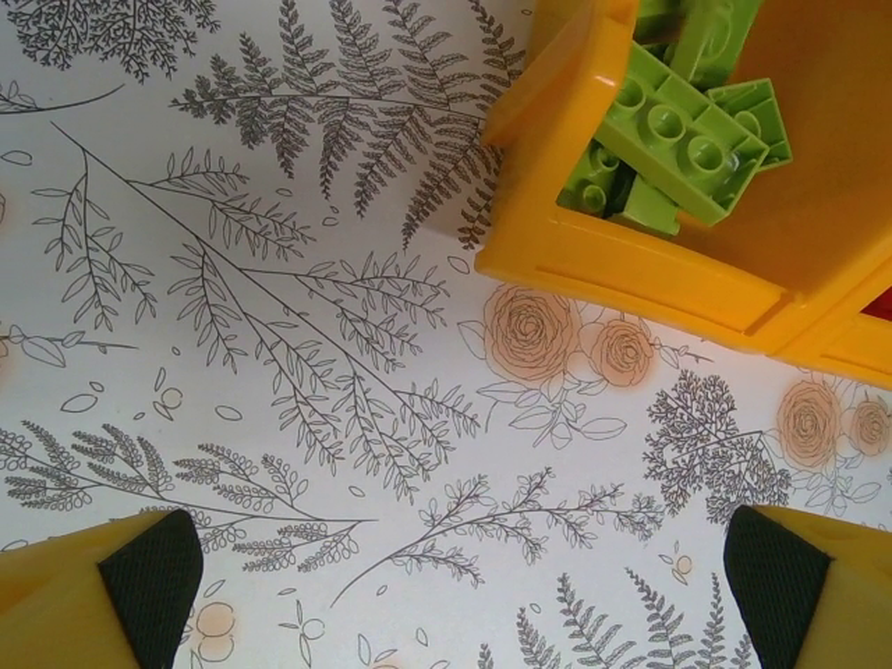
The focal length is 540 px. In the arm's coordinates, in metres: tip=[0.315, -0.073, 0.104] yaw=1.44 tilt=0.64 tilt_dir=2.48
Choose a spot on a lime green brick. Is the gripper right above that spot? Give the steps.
Lime green brick: at (717, 24)
Spot straight below the gripper: (361, 464)
Error right in the image ~ 0.117 m
Error up in the image ~ 0.151 m
Image right, in the arm's axes = (cos(yaw), sin(yaw)) = (cos(1.44), sin(1.44)) = (0.130, 0.991)
Image up, in the arm's axes = (-sin(yaw), cos(yaw)) = (-0.991, 0.130)
Move = error right * image right + error up * image up = 0.117 * (0.130, 0.991) + 0.151 * (-0.991, 0.130) = (-0.134, 0.136) m
Goal = tip + move = (0.315, -0.073) + (-0.134, 0.136) = (0.181, 0.063) m
Length of the move = sqrt((-0.134)**2 + 0.136**2) = 0.191 m
Lined up (within 0.02 m)? 0.191 >= 0.02, so no
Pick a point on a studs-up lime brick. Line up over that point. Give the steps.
Studs-up lime brick: at (664, 128)
Spot straight below the gripper: (361, 464)
Error right in the image ~ 0.088 m
Error up in the image ~ 0.106 m
Image right, in the arm's axes = (cos(yaw), sin(yaw)) = (cos(1.44), sin(1.44)) = (0.130, 0.991)
Image up, in the arm's axes = (-sin(yaw), cos(yaw)) = (-0.991, 0.130)
Move = error right * image right + error up * image up = 0.088 * (0.130, 0.991) + 0.106 * (-0.991, 0.130) = (-0.094, 0.101) m
Goal = tip + move = (0.315, -0.073) + (-0.094, 0.101) = (0.221, 0.028) m
Length of the move = sqrt((-0.094)**2 + 0.101**2) = 0.138 m
Lined up to begin with (within 0.02 m)? 0.138 >= 0.02, so no
